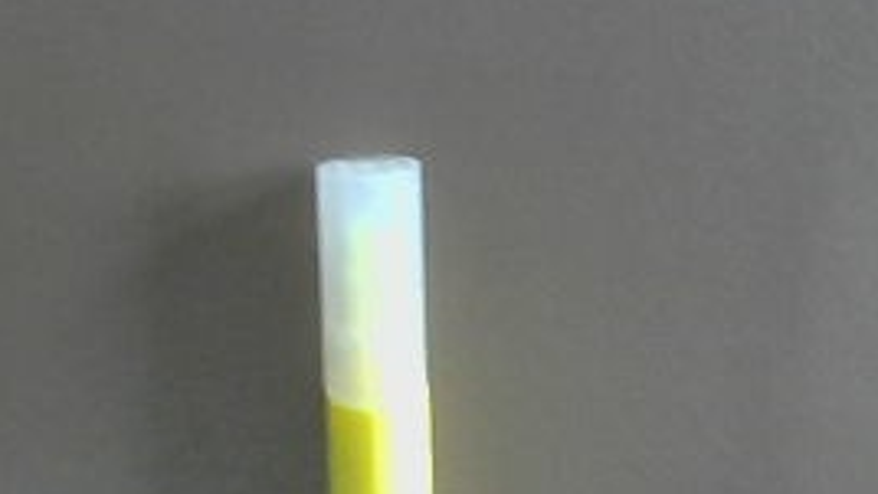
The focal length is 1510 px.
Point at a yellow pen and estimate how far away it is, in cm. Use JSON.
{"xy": [371, 201], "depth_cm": 22.6}
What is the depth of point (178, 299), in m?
0.235
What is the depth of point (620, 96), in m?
0.234
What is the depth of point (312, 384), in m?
0.237
